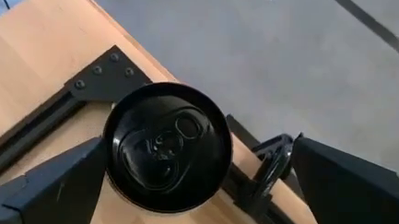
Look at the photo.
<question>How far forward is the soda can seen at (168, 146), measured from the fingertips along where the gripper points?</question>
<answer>About 0.4 in</answer>
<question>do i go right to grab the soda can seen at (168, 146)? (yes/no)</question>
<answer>No</answer>
